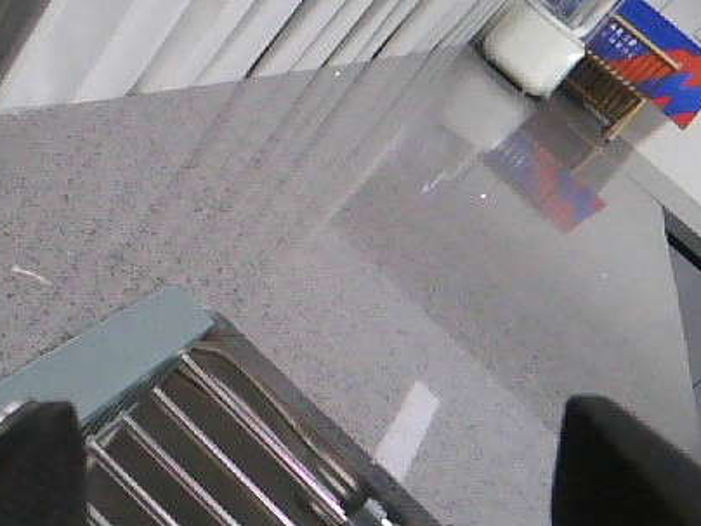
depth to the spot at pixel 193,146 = 29 inches
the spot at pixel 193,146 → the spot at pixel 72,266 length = 10 inches
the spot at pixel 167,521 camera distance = 19 inches
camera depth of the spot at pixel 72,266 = 20 inches
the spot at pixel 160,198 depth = 25 inches
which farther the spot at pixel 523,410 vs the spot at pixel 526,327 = The spot at pixel 526,327
